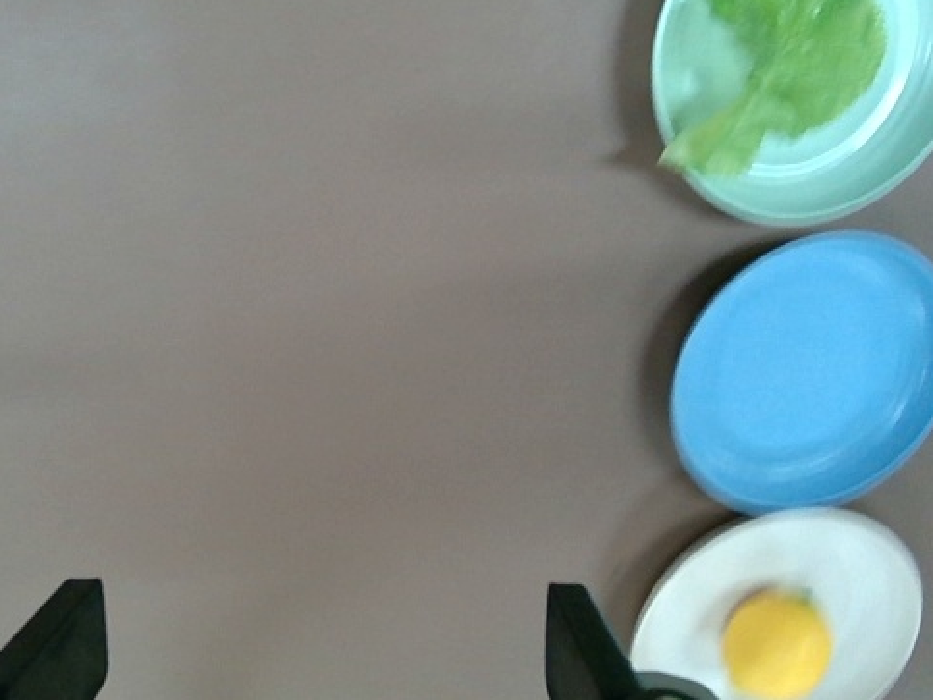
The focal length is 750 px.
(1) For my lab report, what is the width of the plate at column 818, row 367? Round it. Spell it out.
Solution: twenty-one centimetres
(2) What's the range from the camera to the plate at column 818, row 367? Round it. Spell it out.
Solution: fifty-one centimetres
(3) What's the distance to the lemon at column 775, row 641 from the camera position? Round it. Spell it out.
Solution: fifty-four centimetres
